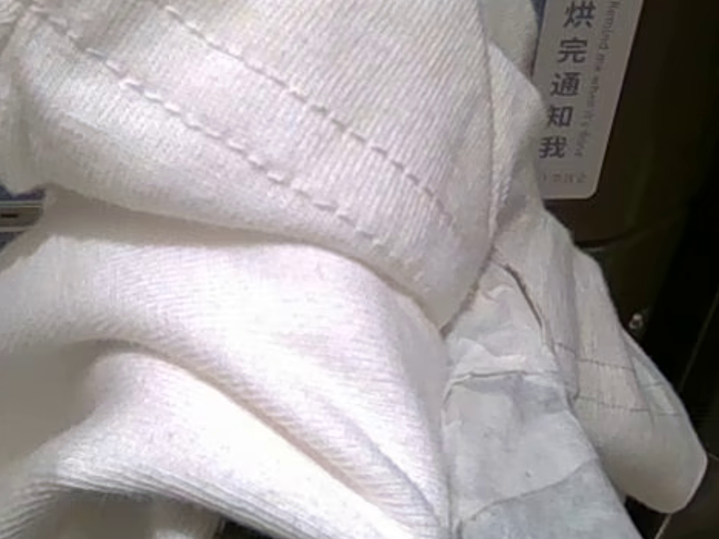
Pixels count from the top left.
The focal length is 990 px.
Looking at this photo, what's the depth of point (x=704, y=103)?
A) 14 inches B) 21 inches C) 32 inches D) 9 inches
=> A
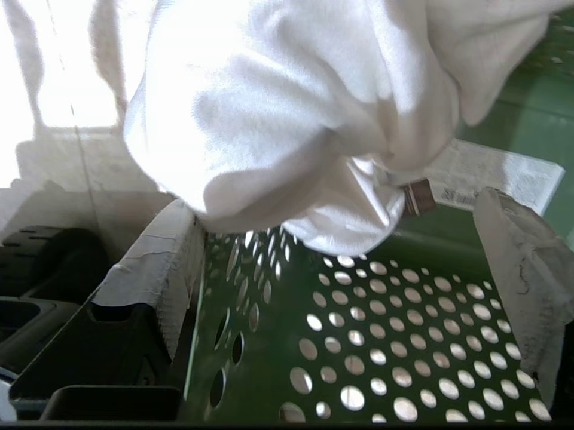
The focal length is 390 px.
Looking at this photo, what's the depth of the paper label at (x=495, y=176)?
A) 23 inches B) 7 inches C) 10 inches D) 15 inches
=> D
